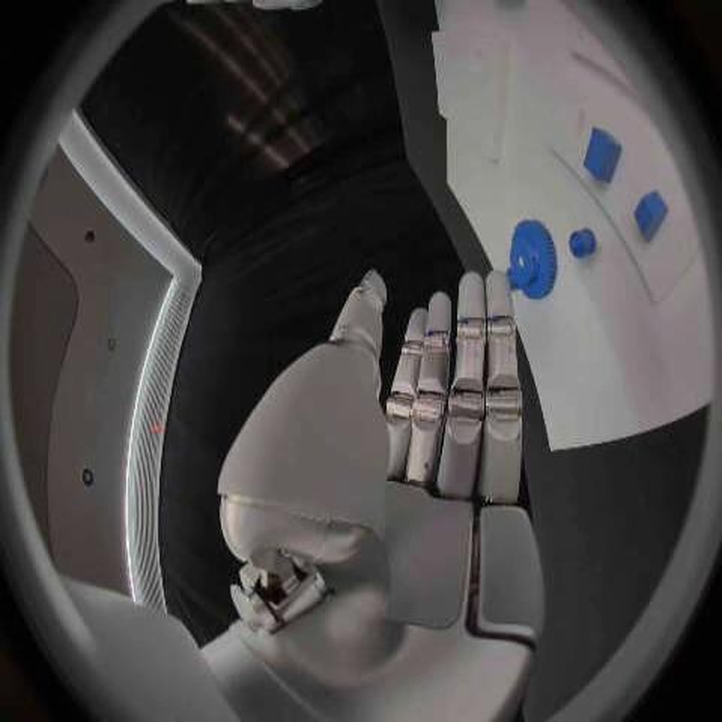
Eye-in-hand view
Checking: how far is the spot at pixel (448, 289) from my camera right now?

663 mm

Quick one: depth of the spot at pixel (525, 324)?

188 mm

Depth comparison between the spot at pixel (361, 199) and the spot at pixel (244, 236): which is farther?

the spot at pixel (244, 236)

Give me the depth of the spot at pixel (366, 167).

1029 mm

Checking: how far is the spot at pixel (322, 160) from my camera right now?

1006 mm

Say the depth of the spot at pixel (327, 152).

975 mm

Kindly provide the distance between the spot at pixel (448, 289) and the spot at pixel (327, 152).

1009 mm

